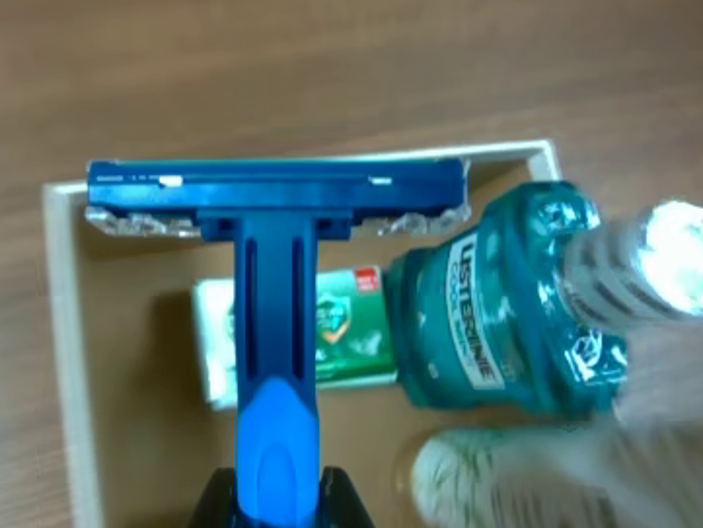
Checking the point at [205, 462] against the point at [515, 123], the farther from the camera turns out to be the point at [515, 123].
The point at [367, 474] and the point at [293, 264] are 0.241 metres apart.
Comparing the point at [367, 474] and the point at [293, 264], the smaller distance from the camera belongs to the point at [293, 264].
